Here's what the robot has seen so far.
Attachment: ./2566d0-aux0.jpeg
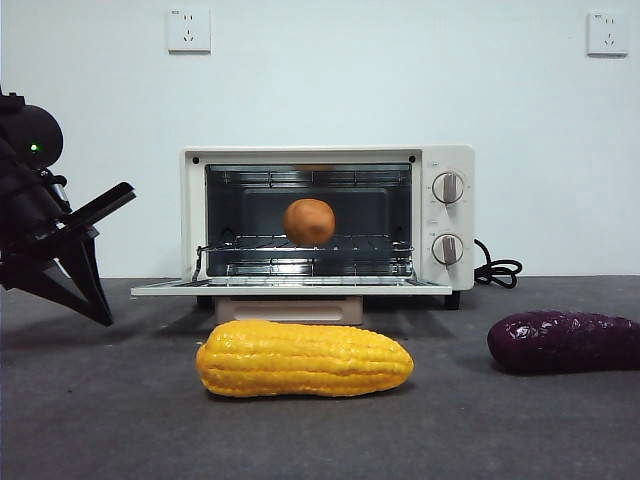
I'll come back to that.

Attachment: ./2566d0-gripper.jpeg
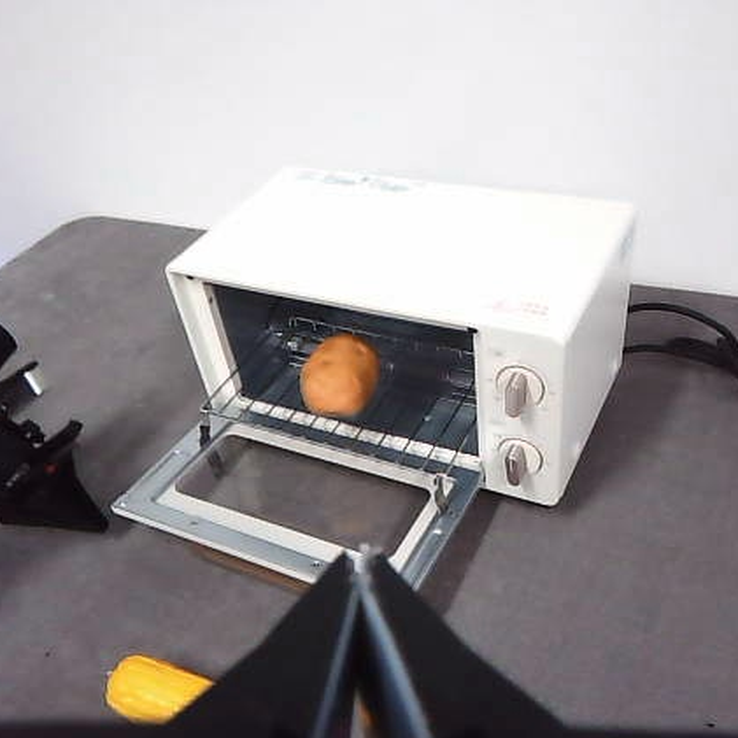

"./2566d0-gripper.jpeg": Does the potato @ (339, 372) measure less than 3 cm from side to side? No
